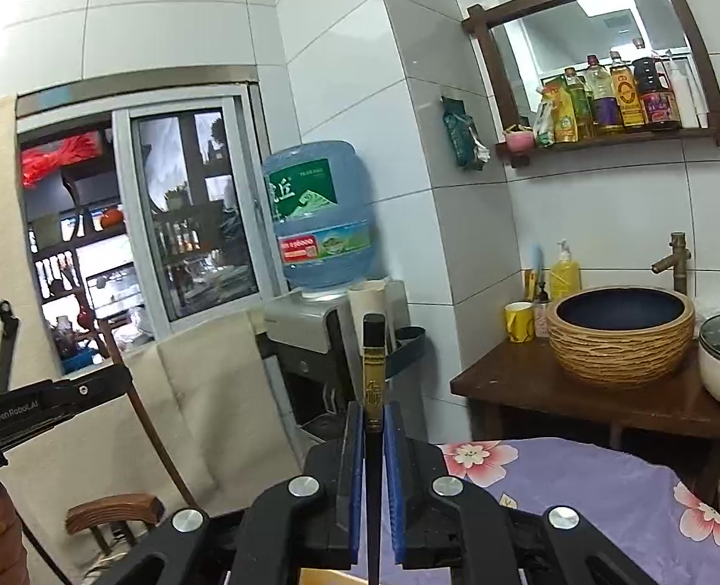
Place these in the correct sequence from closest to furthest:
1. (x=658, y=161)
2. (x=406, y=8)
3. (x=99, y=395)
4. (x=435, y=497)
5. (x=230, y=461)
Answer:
(x=435, y=497)
(x=99, y=395)
(x=658, y=161)
(x=406, y=8)
(x=230, y=461)

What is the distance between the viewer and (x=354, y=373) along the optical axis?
0.93 m

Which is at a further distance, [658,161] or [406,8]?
[406,8]

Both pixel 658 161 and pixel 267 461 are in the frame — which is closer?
pixel 658 161

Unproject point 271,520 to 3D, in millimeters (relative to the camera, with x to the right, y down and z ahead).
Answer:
(-18, 44, 62)

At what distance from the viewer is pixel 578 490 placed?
42.9 centimetres

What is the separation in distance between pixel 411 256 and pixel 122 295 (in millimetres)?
872

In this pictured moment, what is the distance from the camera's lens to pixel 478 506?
0.07 metres

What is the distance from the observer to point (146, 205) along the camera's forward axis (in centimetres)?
94.7

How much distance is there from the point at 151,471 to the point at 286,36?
1494 millimetres

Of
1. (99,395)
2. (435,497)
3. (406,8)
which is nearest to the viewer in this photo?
(435,497)

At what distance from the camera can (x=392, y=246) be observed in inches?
40.94

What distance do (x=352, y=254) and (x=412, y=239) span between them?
161mm

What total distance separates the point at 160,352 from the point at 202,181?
0.55 meters

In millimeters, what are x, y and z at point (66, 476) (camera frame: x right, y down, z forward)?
(-813, 485, 704)

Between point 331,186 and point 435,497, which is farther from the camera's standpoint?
point 331,186

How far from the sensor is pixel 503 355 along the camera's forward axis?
3.229 feet

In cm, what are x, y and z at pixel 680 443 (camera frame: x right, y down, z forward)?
(63.6, 28.8, 49.9)

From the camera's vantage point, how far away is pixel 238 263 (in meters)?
1.17

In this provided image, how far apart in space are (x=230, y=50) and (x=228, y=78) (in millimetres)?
118

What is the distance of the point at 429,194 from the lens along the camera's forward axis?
2.938ft

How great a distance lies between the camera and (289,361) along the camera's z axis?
1066mm

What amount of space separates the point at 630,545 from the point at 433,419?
0.82m
